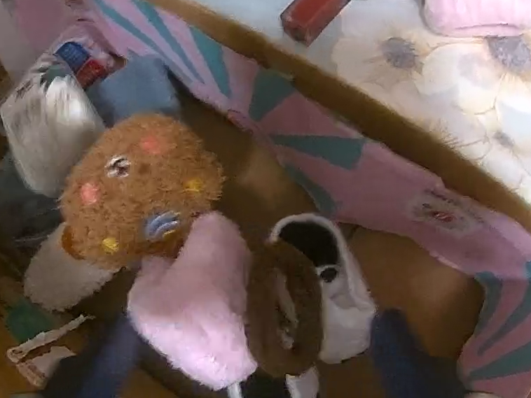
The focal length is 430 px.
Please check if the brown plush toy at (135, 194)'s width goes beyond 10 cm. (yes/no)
No
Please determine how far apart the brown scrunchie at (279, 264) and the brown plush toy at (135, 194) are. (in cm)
Approximately 6.6 cm
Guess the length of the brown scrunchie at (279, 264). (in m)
Approximately 0.055 m
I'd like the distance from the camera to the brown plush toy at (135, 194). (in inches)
Approximately 6.9 in
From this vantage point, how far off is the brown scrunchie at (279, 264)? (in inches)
Approximately 6.9 in
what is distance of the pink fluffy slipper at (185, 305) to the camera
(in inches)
Approximately 6.6 in
